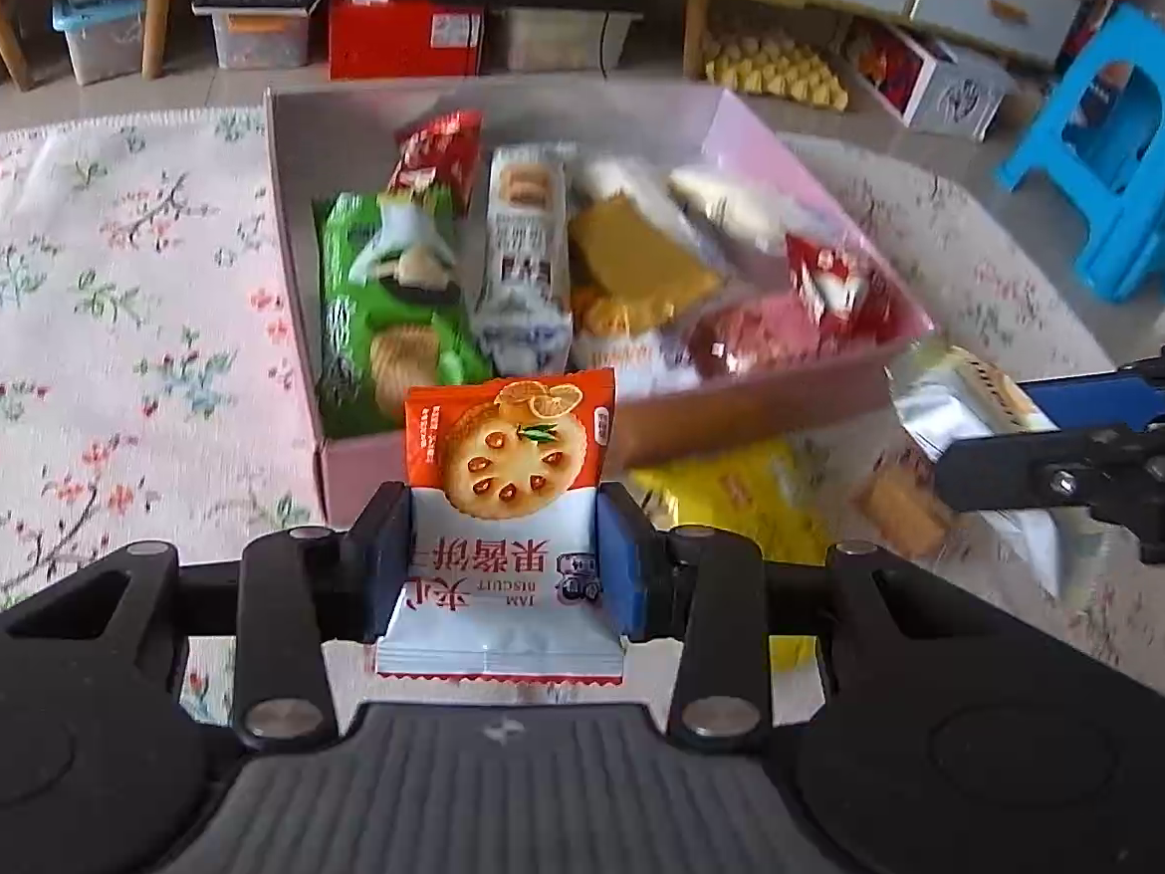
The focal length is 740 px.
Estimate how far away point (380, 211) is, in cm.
26.1
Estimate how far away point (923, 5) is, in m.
1.068
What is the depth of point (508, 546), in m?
0.140
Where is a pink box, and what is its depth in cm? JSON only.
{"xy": [333, 139], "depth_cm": 33.9}
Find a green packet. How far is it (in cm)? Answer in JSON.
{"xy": [393, 311], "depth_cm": 23.1}
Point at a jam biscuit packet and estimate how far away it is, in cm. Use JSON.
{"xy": [504, 459], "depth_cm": 14.6}
